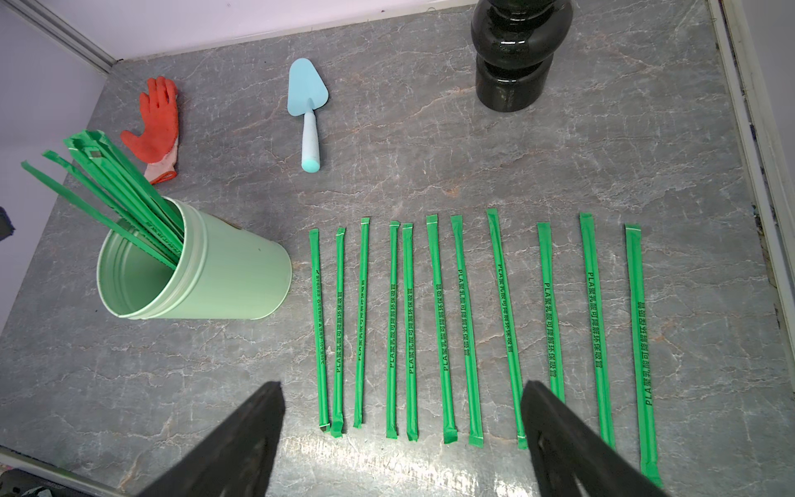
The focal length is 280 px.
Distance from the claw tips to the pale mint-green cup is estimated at 27.8 cm.
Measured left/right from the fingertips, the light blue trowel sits 14.9 cm left.
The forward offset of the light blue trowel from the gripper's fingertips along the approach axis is 41.1 cm.
